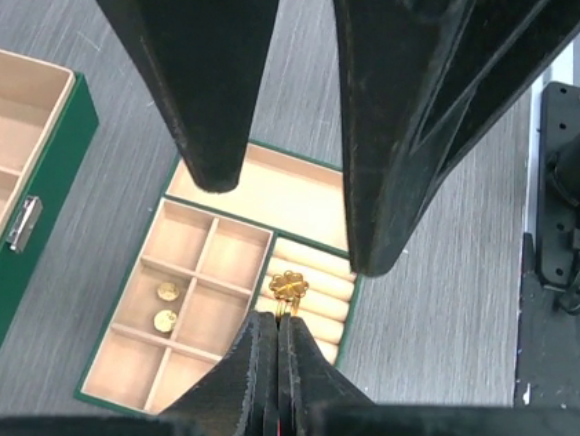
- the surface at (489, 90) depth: 11.8 cm
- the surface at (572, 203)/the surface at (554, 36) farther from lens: The surface at (572, 203)
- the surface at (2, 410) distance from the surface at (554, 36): 36.0 cm
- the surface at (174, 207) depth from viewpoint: 39.1 cm
